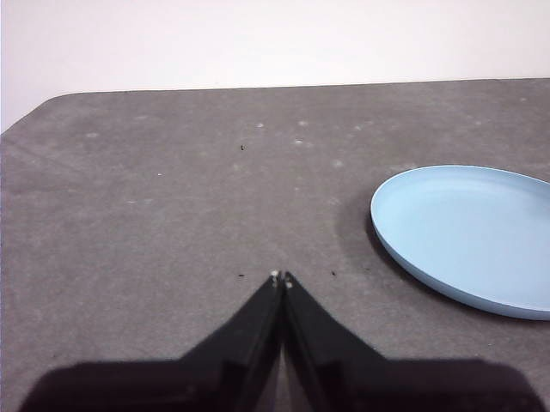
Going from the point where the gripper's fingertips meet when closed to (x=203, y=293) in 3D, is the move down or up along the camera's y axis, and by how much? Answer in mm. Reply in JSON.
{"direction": "down", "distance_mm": 38}

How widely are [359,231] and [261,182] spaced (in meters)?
0.132

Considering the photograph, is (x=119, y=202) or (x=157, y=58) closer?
(x=119, y=202)

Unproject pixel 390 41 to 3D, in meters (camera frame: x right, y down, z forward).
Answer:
(0.203, -0.307, 0.728)

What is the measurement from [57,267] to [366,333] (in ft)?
0.802

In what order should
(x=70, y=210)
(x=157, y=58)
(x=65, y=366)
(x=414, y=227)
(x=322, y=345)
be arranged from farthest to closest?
(x=157, y=58) > (x=70, y=210) > (x=414, y=227) > (x=65, y=366) > (x=322, y=345)

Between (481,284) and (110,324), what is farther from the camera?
(481,284)

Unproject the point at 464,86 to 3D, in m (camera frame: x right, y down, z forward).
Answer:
(0.345, -0.228, 0.740)

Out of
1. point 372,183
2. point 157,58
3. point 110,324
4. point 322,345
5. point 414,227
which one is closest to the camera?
point 322,345

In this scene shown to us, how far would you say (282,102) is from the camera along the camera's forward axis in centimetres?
67.3

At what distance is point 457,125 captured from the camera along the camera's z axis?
573mm

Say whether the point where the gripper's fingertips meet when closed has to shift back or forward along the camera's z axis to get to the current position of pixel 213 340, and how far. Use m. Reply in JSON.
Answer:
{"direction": "back", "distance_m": 0.046}

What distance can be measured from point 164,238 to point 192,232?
24 millimetres

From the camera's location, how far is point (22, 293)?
0.289 meters

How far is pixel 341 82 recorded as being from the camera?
76.2 centimetres

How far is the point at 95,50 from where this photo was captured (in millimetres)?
695

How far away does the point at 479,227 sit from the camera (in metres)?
0.350

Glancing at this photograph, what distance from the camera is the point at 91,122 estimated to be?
23.56 inches

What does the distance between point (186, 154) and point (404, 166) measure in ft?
0.882

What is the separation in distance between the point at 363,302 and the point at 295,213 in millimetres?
125

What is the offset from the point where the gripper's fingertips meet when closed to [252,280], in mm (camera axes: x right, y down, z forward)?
(-22, 30, 168)

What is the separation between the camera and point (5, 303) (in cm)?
28.2

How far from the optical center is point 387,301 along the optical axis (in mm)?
281

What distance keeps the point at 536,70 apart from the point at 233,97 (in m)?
0.604

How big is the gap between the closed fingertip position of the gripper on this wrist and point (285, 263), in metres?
0.186

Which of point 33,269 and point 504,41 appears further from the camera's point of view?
point 504,41

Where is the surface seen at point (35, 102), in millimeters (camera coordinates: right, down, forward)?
(-456, -194, 727)
